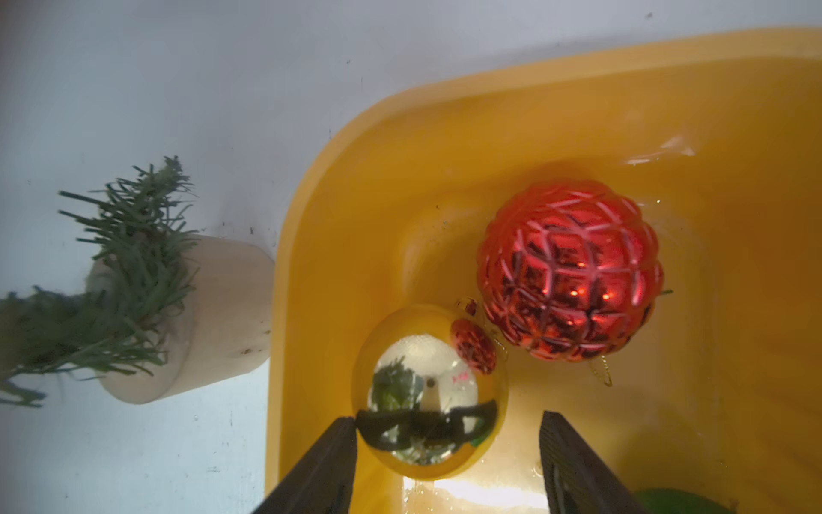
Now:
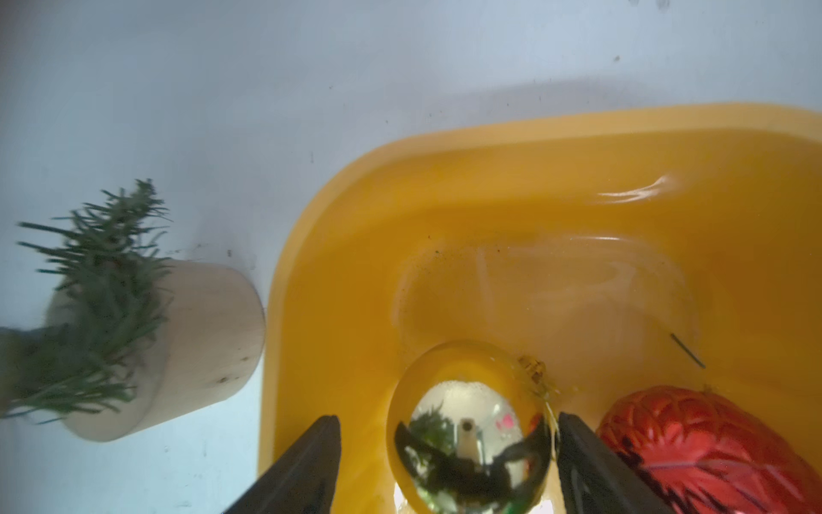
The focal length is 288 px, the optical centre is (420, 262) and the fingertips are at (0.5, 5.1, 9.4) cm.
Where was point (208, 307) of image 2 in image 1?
[232, 279]
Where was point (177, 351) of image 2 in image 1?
[204, 320]
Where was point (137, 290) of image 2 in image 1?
[166, 260]
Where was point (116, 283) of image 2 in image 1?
[147, 253]
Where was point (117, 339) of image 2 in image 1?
[149, 306]
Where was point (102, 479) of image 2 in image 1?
[138, 441]
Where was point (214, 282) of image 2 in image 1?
[237, 256]
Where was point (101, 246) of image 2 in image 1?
[133, 217]
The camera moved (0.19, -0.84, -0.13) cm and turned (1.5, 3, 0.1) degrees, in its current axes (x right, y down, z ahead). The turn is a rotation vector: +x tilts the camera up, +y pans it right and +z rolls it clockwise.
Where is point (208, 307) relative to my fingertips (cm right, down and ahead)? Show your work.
Match in image 1: (232, 279)
Lens distortion: small, but non-square pixels can throw off triangulation
Depth ≈ 14.0 cm
Right of the camera ≈ -10.4 cm
Down from the camera ≈ 2.0 cm
Offset = (right, down, depth) − fingertips = (-10.4, 2.0, 14.0) − (0.5, 5.1, 9.4) = (-10.9, -3.1, 4.6) cm
Would the fingertips close on that exact spot? no
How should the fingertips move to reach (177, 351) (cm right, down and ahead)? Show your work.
Match in image 1: (204, 320)
Lens distortion: small
Without the rotation = (204, 320) rotated by (-1.5, -3, -0.1) degrees = (178, 331)
Disparity in y = 331 − 351 = -20 px
Pixels from centre = 331 − 262 = 69 px
Depth = (focal length × move down − pixels from centre × move ahead) / disparity = (288 × (-0.84) − 69 × (-0.13)) / (-20) = (-241.92 − (-8.97)) / (-20) = -232.95 / (-20) = 11.6 cm
Right of the camera ≈ -9.9 cm
Down from the camera ≈ 3.4 cm
Offset = (right, down, depth) − fingertips = (-9.9, 3.4, 11.6) − (0.5, 5.1, 9.4) = (-10.4, -1.7, 2.2) cm
Would the fingertips close on that exact spot? no
